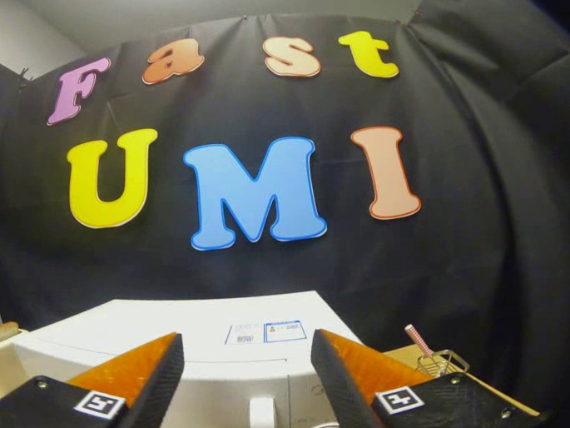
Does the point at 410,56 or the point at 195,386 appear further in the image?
the point at 410,56

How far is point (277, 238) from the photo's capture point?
0.65 metres

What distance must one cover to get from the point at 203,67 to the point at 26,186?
0.76m

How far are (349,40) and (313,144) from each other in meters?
0.55

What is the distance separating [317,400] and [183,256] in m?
0.55

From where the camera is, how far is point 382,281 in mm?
631

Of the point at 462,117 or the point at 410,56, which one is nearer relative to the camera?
the point at 462,117

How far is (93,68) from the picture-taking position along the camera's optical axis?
722 mm

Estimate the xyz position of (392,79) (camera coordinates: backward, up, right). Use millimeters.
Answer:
(-752, 509, 371)

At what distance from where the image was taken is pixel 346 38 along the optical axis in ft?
2.57

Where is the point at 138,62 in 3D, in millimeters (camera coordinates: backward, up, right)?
(-738, 652, -501)

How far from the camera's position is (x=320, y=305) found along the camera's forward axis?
1.191 feet

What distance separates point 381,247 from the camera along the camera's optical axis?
649mm

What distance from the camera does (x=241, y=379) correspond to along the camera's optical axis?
175 millimetres

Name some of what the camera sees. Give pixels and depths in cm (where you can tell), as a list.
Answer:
- wire basket (440, 360)
- white microwave (207, 368): 18.5 cm

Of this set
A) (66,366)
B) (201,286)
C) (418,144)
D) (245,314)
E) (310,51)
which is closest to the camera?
(66,366)

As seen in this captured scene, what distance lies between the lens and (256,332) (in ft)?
0.89

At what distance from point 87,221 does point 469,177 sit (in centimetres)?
109.3
